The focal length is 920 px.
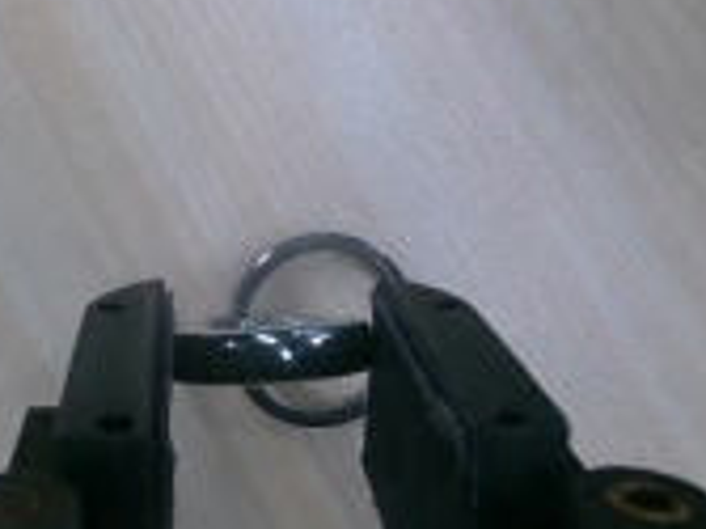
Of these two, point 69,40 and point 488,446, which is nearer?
point 488,446

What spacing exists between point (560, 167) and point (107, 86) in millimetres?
71

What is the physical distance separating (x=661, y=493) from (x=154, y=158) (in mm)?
95

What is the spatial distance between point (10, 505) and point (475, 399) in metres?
0.039

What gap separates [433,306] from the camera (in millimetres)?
99

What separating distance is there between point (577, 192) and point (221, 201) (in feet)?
0.179

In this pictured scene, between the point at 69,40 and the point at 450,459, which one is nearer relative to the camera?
the point at 450,459

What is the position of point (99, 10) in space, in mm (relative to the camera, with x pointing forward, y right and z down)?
(143, -40, -40)

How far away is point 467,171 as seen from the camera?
0.486 feet

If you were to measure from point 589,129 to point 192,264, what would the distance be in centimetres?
6.4

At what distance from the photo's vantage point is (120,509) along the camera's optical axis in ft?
0.235

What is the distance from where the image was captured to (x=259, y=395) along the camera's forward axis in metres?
0.144

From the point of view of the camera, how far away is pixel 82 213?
0.143m

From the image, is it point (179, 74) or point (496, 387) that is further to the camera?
point (179, 74)

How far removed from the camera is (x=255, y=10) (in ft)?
0.476

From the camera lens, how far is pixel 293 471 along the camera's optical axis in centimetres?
14.6

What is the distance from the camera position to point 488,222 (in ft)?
0.487

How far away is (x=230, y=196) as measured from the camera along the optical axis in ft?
0.475

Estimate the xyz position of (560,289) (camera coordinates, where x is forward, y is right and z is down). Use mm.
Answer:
(150, 31, 4)

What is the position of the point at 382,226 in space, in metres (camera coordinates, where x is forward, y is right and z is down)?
(0.147, 0.004, -0.006)
